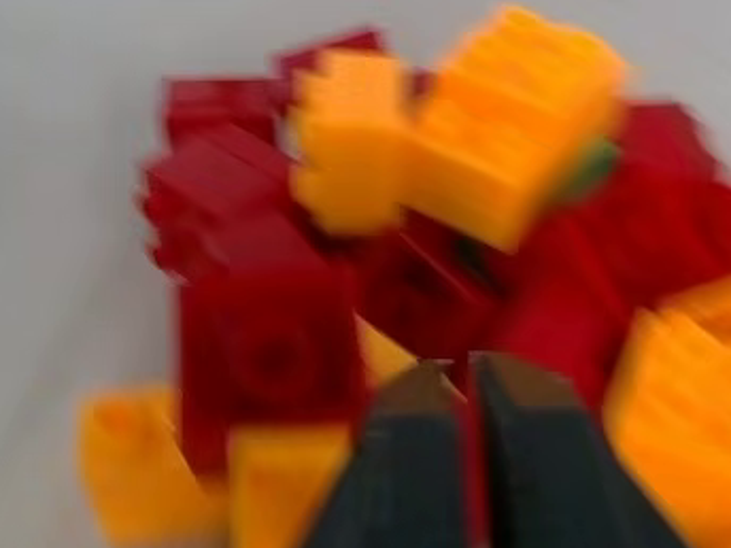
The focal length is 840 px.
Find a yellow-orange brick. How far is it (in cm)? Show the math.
Position in the image: (147, 498)
Opposite edges: (139, 390), (161, 539)
Apparent span = √((161 − 139)² + (539 − 390)²) = 151 px
Real span ≈ 2.9 cm
Depth = focal length × real span ÷ apparent span = 840 × 2.9 ÷ 151 = 16.1 cm
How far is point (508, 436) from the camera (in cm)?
7.4
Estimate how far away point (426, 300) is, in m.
0.184
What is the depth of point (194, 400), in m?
0.139
